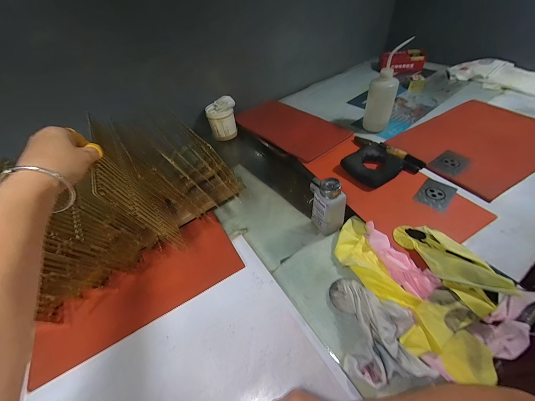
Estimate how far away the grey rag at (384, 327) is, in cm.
35.7
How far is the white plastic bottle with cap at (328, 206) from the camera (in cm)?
47.5
